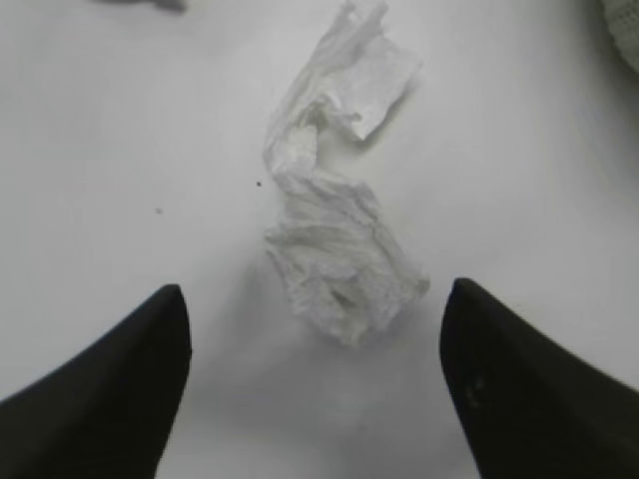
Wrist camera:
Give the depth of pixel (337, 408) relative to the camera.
0.160m
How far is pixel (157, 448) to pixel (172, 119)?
0.099m
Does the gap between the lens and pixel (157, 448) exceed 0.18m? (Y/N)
N
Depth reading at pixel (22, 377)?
0.167m
